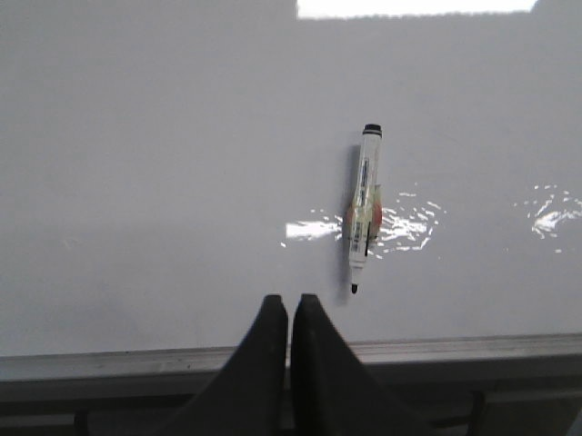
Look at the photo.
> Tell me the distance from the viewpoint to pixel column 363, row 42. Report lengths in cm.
Approximately 37.4 cm.
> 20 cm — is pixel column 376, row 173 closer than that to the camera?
no
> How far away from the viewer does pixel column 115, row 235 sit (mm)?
Around 353 mm.
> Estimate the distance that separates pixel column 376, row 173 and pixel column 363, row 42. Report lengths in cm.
Straight line: 11.1 cm.
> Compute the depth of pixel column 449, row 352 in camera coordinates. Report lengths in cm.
Roughly 36.8 cm.
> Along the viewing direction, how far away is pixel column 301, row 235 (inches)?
14.3 in or so.
